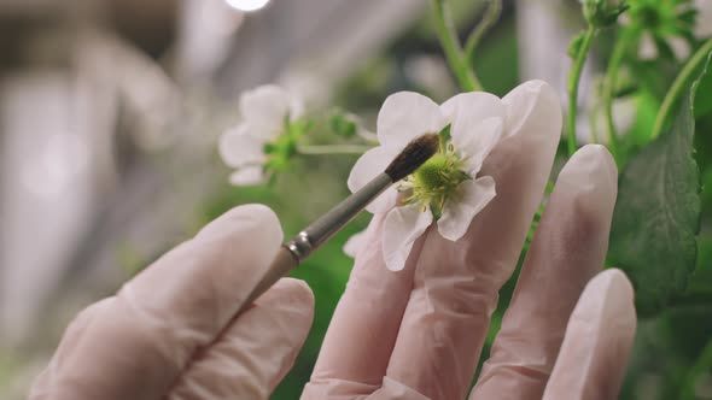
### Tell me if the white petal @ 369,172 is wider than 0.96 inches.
No

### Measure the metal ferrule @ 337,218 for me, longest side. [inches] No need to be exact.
1 inch

